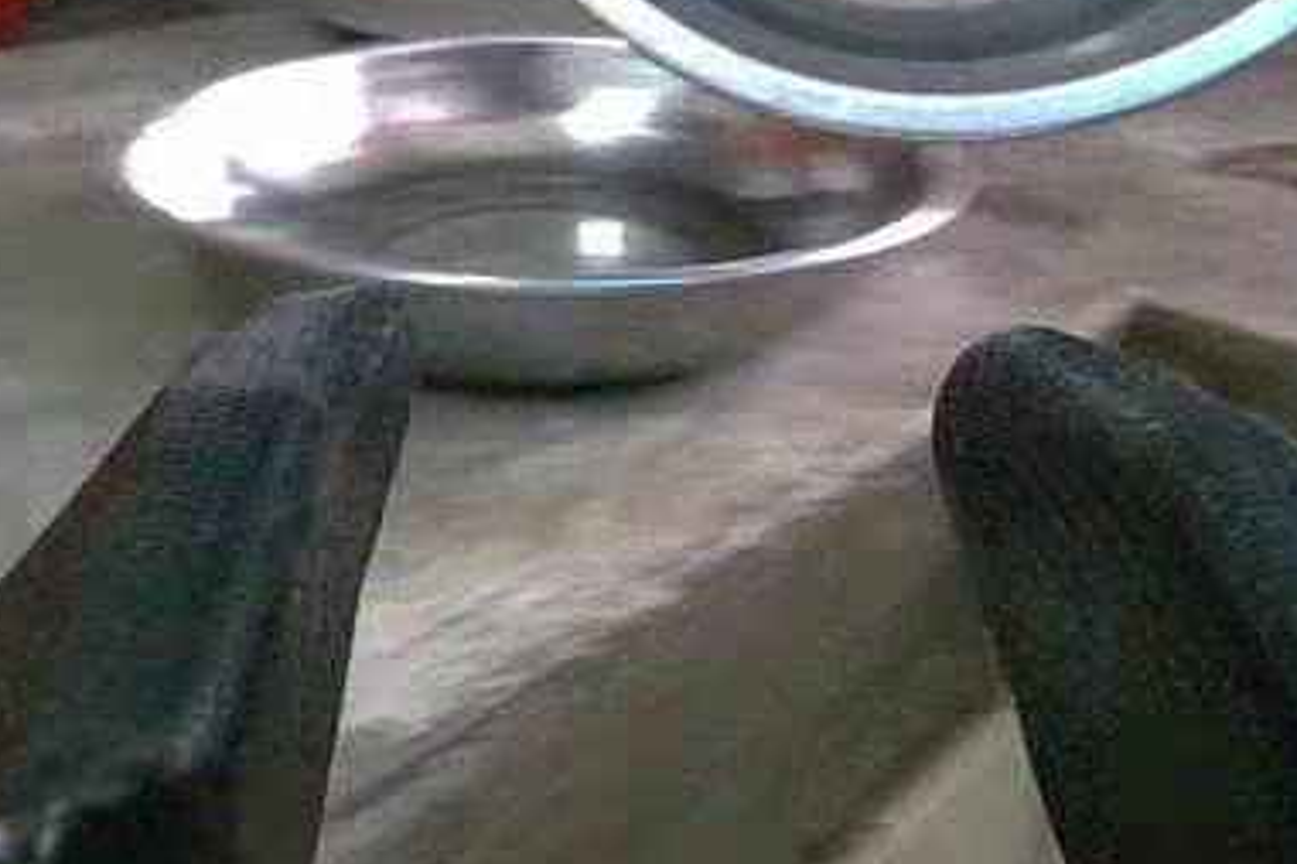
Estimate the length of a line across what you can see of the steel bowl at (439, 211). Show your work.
Real size ≈ 14.2 cm
Endpoints: (158, 211), (960, 211)
Size in pixels = 960 - 158 = 802 px
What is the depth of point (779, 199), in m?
0.30
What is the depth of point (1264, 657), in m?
0.06
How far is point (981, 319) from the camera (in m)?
0.27
